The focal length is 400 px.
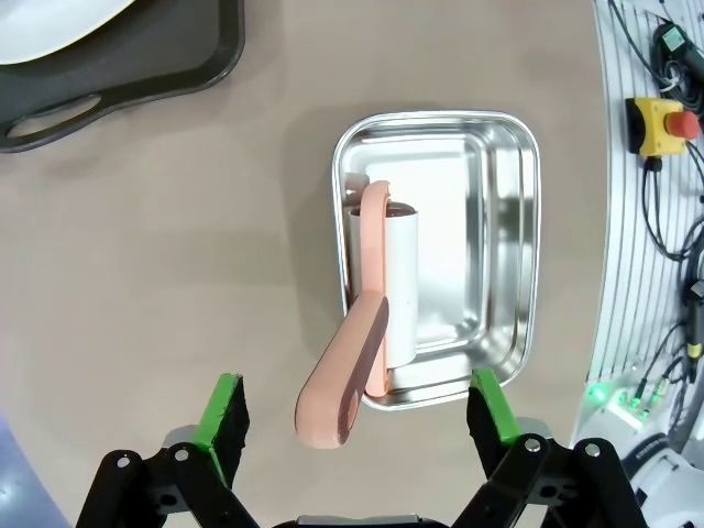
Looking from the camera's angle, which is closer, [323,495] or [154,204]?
[154,204]

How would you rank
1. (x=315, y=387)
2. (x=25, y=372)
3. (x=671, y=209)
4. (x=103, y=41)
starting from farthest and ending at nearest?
(x=671, y=209)
(x=25, y=372)
(x=103, y=41)
(x=315, y=387)

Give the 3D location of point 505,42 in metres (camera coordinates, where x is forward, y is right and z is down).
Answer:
(0.248, 0.115, -0.169)

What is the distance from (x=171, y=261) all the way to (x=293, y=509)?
26.3cm

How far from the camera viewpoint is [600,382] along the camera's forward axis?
553 millimetres

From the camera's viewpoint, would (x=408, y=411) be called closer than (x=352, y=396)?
No

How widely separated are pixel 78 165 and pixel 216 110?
10.7 cm

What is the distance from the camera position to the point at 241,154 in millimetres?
246

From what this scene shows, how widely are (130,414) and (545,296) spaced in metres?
0.365

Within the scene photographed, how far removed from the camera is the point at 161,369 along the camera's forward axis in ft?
0.915

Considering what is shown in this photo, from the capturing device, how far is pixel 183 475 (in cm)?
8.8

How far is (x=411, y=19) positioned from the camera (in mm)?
235

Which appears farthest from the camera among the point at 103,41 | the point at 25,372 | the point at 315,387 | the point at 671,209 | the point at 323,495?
the point at 671,209

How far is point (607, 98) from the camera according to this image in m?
0.425

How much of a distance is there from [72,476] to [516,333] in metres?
0.434

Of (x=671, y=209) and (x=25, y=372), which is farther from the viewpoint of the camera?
(x=671, y=209)

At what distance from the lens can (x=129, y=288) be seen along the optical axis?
0.258 m

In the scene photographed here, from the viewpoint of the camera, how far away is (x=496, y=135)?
239 millimetres

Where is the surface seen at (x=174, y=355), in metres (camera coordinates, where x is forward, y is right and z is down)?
(0.277, -0.133, 0.065)

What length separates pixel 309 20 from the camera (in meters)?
0.227

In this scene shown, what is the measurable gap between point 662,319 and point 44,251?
2.762 feet

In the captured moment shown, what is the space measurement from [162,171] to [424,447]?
31.4 cm

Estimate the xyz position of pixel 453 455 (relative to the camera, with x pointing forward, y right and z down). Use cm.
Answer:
(34.9, 9.9, 17.9)
